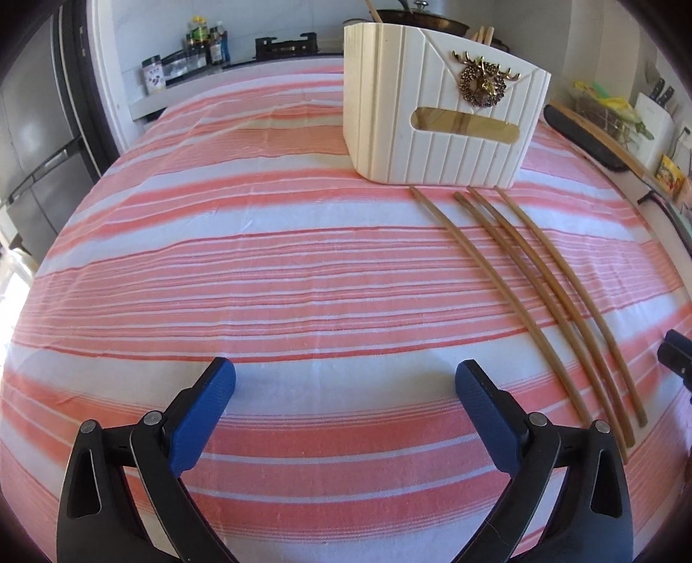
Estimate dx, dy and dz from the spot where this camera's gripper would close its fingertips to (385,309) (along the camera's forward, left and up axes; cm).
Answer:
(0.0, -2.1, 2.4)

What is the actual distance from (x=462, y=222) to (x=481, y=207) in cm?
3.0

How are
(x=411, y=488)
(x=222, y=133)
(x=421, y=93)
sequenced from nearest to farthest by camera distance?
(x=411, y=488) < (x=421, y=93) < (x=222, y=133)

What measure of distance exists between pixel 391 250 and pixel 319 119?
232mm

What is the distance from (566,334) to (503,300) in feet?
0.163

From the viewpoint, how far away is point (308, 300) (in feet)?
0.436

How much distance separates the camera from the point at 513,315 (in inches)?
5.03

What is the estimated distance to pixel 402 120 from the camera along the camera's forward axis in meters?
0.152

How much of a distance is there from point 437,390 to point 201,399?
0.312 feet

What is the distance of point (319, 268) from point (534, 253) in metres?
0.146

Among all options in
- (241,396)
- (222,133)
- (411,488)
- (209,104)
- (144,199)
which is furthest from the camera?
(209,104)

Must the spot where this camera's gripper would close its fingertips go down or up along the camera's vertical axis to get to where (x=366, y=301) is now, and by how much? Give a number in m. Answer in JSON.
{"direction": "up", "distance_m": 0.027}

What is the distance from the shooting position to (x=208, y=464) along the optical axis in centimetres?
8.4

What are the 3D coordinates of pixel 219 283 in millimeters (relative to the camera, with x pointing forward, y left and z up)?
(139, 70, 2)

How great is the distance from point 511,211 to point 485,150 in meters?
0.054

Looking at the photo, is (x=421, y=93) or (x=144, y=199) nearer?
(x=421, y=93)

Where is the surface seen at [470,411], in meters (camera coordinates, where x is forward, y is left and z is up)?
(0.088, -0.050, -0.049)

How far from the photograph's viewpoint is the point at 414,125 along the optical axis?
157mm

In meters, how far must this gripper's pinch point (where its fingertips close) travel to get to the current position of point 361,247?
0.063

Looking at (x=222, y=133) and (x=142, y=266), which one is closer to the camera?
(x=142, y=266)

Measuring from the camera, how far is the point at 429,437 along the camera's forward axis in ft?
0.309

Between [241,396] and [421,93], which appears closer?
[241,396]

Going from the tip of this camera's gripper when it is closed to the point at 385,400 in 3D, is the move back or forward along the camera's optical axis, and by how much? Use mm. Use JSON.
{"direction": "back", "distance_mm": 26}

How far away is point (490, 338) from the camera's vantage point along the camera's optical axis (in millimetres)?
120

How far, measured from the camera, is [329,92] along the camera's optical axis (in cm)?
37.2

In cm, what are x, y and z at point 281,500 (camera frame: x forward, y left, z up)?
(7.8, 2.4, -8.4)

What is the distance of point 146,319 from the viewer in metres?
0.123
